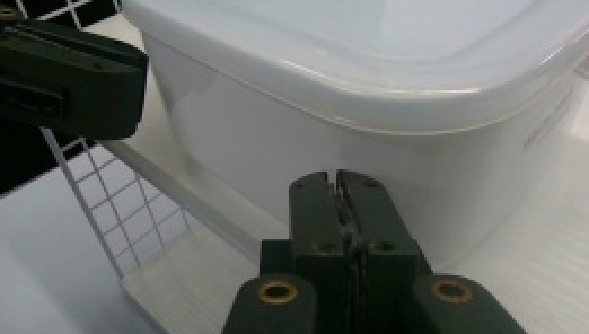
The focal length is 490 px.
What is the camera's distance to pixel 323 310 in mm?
77

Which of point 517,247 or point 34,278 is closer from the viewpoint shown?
point 517,247

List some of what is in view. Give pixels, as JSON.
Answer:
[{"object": "container", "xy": [377, 39]}]

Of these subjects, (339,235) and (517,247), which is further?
(517,247)

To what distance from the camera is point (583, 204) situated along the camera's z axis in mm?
152

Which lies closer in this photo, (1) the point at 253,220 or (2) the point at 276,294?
(2) the point at 276,294

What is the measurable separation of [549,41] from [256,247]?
0.305 feet

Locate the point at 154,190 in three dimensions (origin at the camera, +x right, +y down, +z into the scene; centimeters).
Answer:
(-13.6, 2.3, 47.5)

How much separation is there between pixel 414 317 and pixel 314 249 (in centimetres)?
1.9

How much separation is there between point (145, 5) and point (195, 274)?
0.268 metres

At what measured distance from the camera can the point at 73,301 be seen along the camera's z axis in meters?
0.382

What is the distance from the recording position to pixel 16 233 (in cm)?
44.6

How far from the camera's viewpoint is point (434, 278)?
73 millimetres

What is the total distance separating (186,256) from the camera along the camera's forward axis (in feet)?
1.277

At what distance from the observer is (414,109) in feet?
0.329

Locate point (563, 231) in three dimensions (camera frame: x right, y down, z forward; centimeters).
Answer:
(7.9, 1.9, 14.5)

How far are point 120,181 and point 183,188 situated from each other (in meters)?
0.343

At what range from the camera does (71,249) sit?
42.6cm
